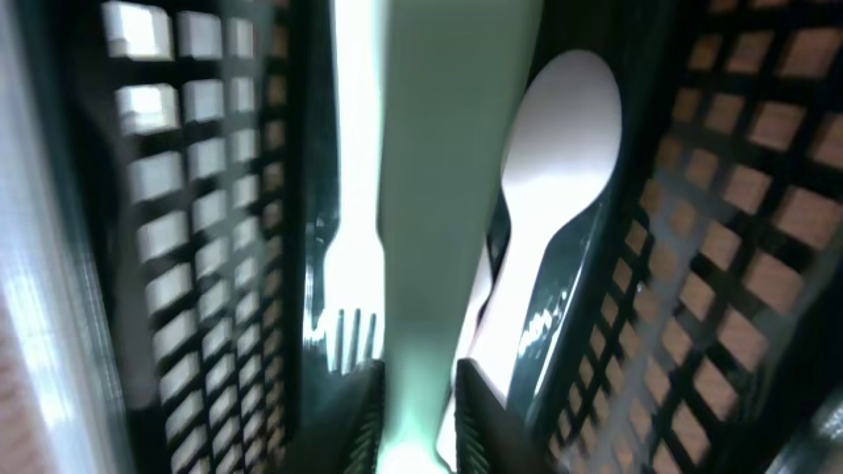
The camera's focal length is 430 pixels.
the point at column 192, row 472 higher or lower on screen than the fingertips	lower
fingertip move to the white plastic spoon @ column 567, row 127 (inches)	1.7 right, 1.9 up, 2.2 forward
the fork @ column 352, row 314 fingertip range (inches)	2.7
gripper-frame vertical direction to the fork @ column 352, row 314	down
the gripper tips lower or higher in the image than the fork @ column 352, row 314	lower
